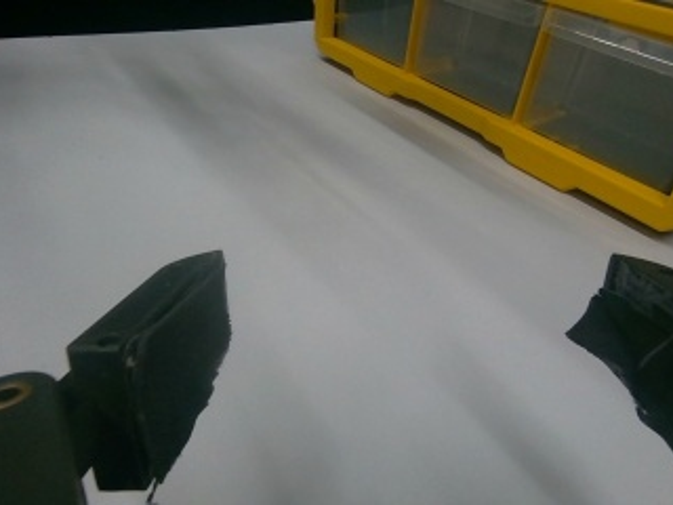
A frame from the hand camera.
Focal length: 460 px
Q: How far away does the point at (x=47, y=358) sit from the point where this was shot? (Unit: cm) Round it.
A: Looking through the camera, the point at (x=47, y=358) is about 19 centimeters away.
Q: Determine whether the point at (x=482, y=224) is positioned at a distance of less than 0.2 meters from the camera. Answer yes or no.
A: No
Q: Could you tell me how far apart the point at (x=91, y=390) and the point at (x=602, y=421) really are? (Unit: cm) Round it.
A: From the point at (x=91, y=390) to the point at (x=602, y=421) it is 18 centimeters.
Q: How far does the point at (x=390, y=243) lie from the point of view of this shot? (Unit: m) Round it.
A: The estimated depth of the point at (x=390, y=243) from the camera is 0.26 meters.
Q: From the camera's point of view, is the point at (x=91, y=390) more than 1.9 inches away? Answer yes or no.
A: Yes
